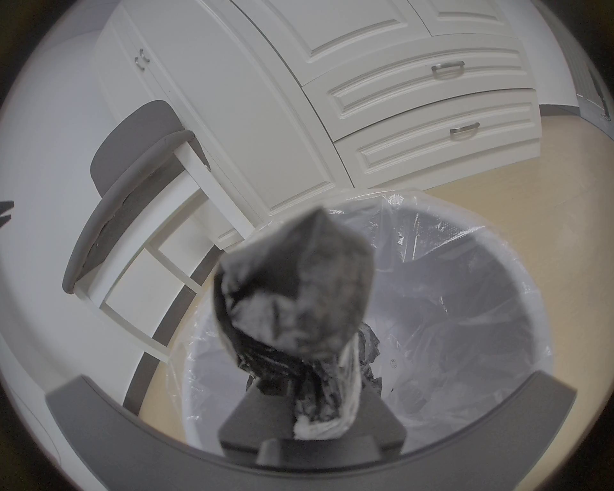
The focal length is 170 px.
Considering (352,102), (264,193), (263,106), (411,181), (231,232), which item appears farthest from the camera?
(231,232)

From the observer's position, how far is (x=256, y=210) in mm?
669

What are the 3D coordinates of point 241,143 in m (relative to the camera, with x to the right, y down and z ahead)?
(-0.221, -0.345, 0.482)

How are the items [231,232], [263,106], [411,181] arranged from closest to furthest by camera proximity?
[263,106] → [411,181] → [231,232]

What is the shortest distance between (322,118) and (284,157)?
0.563ft

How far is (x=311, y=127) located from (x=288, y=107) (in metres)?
0.088

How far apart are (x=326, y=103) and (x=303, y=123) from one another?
0.286 feet

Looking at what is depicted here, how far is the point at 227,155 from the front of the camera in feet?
1.705

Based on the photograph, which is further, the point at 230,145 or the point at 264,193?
the point at 264,193

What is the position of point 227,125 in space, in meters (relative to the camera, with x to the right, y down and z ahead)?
(-0.264, -0.398, 0.443)

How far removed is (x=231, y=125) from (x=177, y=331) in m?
0.981

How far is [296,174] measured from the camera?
0.535 metres

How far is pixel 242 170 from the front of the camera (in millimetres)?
555

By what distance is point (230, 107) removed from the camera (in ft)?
1.312

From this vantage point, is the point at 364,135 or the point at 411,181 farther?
the point at 411,181

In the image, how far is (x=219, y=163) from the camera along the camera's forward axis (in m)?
0.543

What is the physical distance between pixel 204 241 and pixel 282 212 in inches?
28.33

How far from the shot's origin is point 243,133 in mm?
459

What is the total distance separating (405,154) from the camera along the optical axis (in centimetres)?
41.5

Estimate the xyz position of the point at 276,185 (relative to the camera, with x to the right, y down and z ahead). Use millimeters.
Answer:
(-110, -216, 577)

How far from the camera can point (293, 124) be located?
0.422 metres

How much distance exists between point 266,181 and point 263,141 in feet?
0.468
